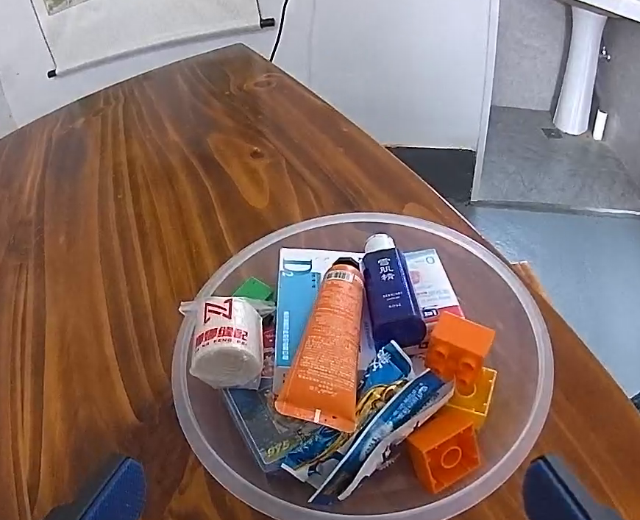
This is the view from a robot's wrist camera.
Prompt: Taking 20 cm as the threshold, is the table near 48,282 beyond it from the camera? Answer yes or no.
Response: yes

Prompt: the depth at the bowl near 533,340 (cm)? Roughly is fine. Digits only.
Response: 25

Prompt: how far between the table near 48,282 and the bowl near 533,340
Measure in cm. Roughly is fine. Digits only.
Response: 41

Prompt: Camera-to-pixel 602,471 range (cm)? Roughly is fine. Digits only.
Response: 21

Prompt: Taking depth into account, what's the distance between pixel 377,54 and pixel 602,471 (cm)? Roughly is fine. Digits only.
Response: 126

Prompt: What's the extra depth of pixel 422,151 beyond pixel 326,344 (cm)? Roughly is fine. Digits only.
Response: 123

Prompt: Tell me the distance between pixel 524,90 and pixel 606,399. Measure in cm. Roughly is fine. Digits only.
Response: 224

